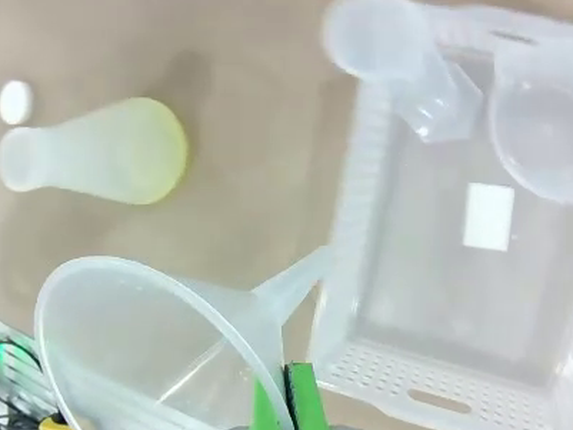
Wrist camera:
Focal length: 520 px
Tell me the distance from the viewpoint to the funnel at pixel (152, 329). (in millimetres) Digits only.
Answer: 169
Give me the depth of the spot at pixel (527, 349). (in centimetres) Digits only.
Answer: 38.8
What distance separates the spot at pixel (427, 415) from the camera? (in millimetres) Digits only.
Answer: 352
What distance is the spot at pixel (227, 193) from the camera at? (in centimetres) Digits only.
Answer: 47.4
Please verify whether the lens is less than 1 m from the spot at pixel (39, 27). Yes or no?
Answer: yes
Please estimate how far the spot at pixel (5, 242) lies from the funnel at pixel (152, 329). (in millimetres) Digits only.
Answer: 541
